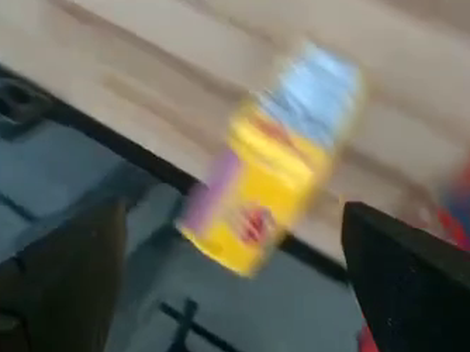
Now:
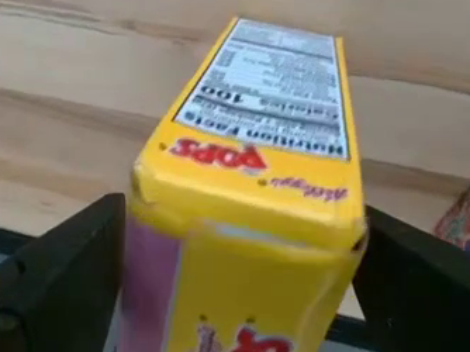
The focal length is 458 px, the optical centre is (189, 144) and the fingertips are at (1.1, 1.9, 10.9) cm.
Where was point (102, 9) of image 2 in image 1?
[218, 6]
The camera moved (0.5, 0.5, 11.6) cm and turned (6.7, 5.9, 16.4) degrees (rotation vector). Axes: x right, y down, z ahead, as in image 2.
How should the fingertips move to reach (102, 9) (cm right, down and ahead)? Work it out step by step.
Match in image 1: (218, 6)
Lens distortion: small
Corrected for the turn = (218, 6) rotated by (-6.7, -5.9, -16.4) degrees = (140, 66)
Parallax in y = 66 - 9 = 57 px
Pixels from centre = 66 - 144 = -78 px
Depth = (focal length * move down - pixels from centre * move ahead) / parallax = (458 * 0.5 - (-78) * 11.6) / 57 = (229 - (-904.8)) / 57 = 1133.8 / 57 = 19.9 cm
Right of the camera = (x - centre x) * depth / focal length = (102 - 189) * 19.9 / 458 = -3.8 cm
Down from the camera = (y - centre y) * depth / focal length = (9 - 144) * 19.9 / 458 = -5.9 cm
From the fingertips = (right, down, depth) - fingertips = (-3.8, -5.9, 19.9) - (1.1, 1.9, 10.9) = (-4.9, -7.8, 9.0) cm
Between the fingers? no
